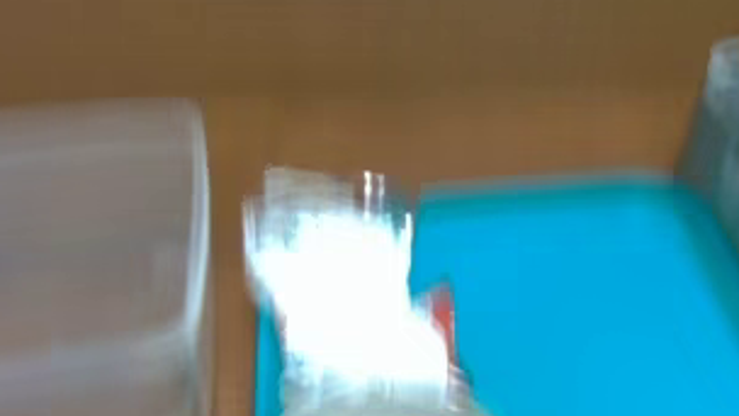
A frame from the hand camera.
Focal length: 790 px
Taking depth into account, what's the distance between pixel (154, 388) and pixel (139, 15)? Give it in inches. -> 14.2 inches
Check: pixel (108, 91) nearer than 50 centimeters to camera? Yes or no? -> No
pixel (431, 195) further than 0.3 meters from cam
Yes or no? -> Yes
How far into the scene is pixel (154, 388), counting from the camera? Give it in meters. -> 0.389 meters
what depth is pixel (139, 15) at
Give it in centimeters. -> 65.6 centimeters
